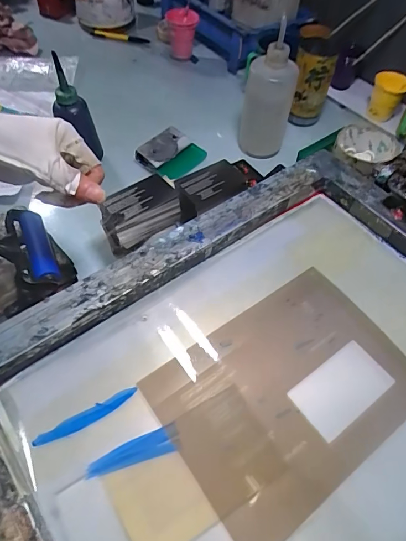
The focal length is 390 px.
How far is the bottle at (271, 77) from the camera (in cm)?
61.6
